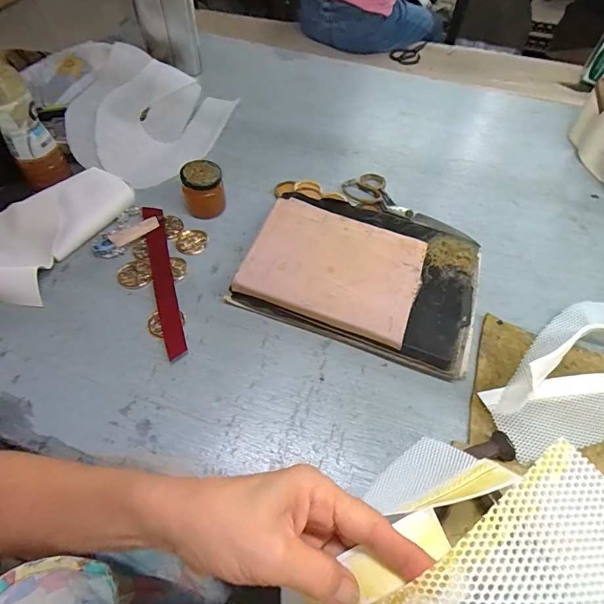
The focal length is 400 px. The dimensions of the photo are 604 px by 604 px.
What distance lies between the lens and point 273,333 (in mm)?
510

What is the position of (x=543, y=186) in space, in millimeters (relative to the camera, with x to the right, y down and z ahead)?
(424, -204, 699)

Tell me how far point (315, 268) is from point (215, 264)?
150 mm

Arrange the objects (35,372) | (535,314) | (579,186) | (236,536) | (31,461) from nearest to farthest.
(236,536) → (31,461) → (35,372) → (535,314) → (579,186)

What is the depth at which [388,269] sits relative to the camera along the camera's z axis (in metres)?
0.519

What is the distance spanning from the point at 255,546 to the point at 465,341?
1.228 feet

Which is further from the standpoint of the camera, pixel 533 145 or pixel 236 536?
pixel 533 145

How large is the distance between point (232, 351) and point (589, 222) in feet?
1.997

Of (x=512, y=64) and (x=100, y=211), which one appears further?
(x=512, y=64)

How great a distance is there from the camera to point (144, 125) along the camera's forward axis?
673 millimetres

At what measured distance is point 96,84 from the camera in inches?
27.41

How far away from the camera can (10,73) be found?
0.504 m

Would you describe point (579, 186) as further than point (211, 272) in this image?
Yes

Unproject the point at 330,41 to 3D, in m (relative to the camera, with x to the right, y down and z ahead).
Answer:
(0.098, -0.900, 1.370)

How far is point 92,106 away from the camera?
665 mm

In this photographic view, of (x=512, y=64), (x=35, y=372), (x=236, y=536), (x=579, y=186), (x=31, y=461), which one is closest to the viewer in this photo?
(x=236, y=536)

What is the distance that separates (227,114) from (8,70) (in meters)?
0.348

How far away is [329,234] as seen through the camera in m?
0.547

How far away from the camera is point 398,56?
1.365 metres

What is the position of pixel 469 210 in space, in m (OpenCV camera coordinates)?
(0.274, -0.150, 0.651)

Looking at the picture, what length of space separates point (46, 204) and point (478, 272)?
0.635 meters

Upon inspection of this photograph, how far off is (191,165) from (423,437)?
0.478 m

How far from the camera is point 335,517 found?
0.231 metres
